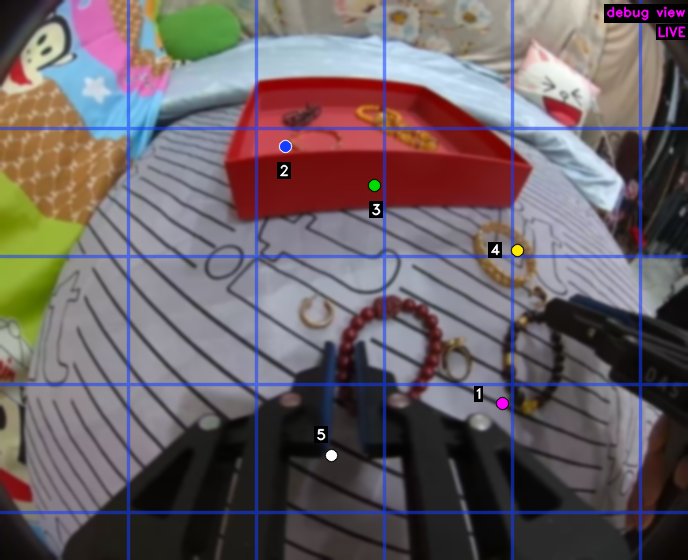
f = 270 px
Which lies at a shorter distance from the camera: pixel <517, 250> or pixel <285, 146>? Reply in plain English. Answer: That's pixel <517, 250>.
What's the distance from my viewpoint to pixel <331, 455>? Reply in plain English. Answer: Somewhere near 0.101 m.
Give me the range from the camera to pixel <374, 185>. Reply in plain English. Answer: I'd say 0.171 m.
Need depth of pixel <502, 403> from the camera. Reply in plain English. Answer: Around 0.117 m.
